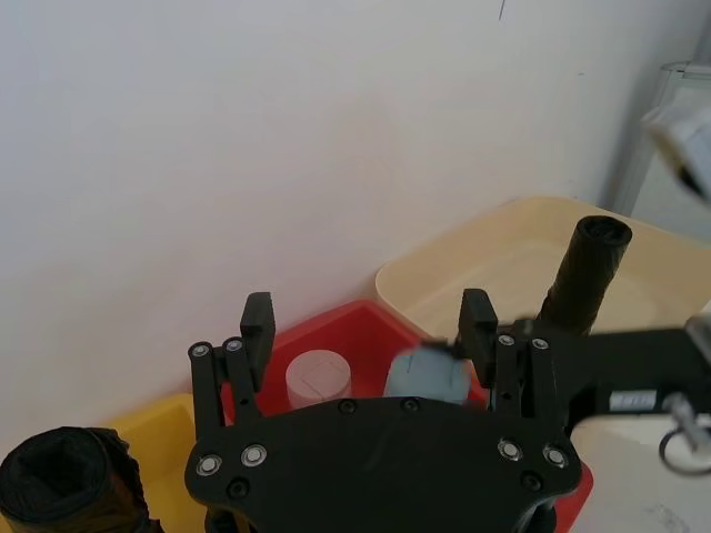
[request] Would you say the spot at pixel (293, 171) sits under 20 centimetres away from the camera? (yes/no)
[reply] No
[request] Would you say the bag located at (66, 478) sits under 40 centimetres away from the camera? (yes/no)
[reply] Yes
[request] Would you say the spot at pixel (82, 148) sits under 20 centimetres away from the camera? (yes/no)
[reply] No
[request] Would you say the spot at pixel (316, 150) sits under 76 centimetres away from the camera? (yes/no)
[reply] Yes
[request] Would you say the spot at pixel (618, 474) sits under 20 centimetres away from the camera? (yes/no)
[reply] No
